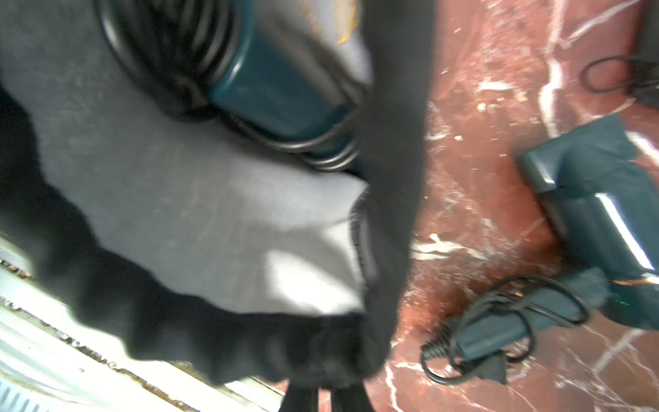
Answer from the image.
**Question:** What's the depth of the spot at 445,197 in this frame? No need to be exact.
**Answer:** Around 24 centimeters.

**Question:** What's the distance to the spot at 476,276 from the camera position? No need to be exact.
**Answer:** About 23 centimeters from the camera.

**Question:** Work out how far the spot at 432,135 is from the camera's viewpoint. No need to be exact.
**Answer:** Roughly 25 centimeters from the viewpoint.

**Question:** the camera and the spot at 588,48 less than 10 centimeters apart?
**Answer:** no

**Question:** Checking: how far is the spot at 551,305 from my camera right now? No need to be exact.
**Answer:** Its depth is about 19 centimeters.

